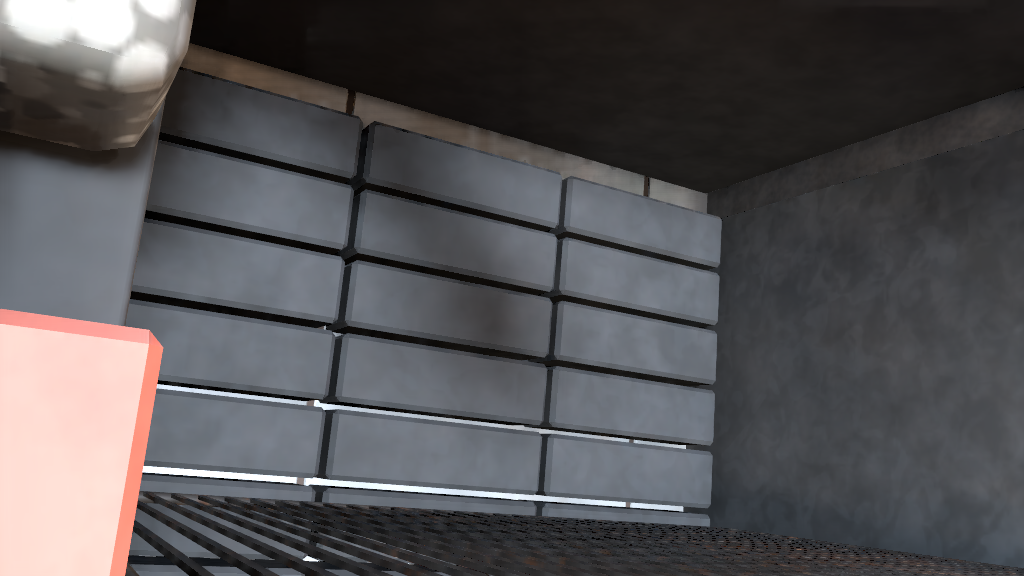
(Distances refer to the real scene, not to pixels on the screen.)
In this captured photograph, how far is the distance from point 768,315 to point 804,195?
0.395 ft

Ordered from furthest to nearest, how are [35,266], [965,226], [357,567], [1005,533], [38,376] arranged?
[965,226]
[1005,533]
[357,567]
[35,266]
[38,376]

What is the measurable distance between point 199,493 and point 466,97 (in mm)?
402

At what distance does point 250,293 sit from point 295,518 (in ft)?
0.815

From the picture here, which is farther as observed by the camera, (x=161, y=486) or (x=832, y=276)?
(x=832, y=276)

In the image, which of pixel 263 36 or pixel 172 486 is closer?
pixel 172 486

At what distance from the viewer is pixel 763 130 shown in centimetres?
81.4

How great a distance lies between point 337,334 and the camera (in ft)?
2.521

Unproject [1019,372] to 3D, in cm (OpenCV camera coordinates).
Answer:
(36.6, 6.1, 63.8)

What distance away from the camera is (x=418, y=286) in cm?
74.7

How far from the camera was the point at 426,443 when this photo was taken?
2.397 feet

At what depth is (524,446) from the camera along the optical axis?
0.776 meters

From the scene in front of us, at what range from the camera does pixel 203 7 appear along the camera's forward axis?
2.220 ft

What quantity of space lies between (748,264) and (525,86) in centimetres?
30.6

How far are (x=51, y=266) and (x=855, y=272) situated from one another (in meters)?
0.701

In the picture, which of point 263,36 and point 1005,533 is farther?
point 263,36

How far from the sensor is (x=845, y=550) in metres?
0.637

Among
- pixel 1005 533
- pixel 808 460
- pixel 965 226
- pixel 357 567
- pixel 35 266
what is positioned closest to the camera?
pixel 35 266

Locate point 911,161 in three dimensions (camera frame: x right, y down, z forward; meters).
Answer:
(0.347, -0.110, 0.769)

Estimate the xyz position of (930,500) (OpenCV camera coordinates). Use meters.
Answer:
(0.322, 0.163, 0.681)

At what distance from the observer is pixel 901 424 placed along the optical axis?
0.715 meters

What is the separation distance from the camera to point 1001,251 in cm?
66.6

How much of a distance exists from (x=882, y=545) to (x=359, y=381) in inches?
17.31
